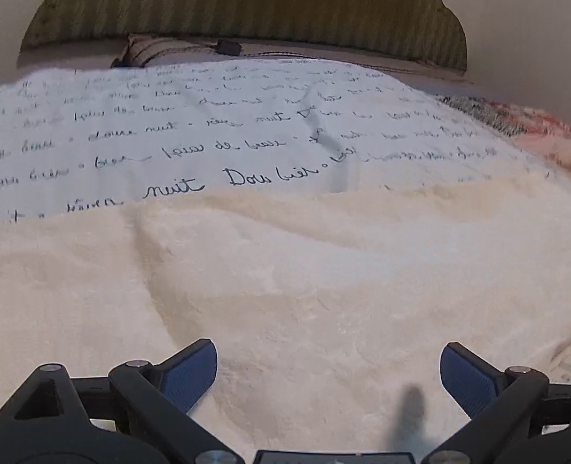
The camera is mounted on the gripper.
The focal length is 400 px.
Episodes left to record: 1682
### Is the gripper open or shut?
The gripper is open, with its two fingers wide apart.

### Distance of the point at 244,444 from the lens? Reply in plain English.
The camera sees the point at 244,444 at a depth of 13.2 cm.

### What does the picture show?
It shows a gripper's view of a bed with cream fabric and a white cover printed with handwriting-style words.

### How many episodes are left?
1682 episodes

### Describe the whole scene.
A gripper with two blue-padded fingers points at a bed. A plain cream fabric lies in front, with a white cover printed with dark cursive writing behind it. At the back there is a ribbed, padded-looking headboard, and a patterned reddish cloth sits at the right.

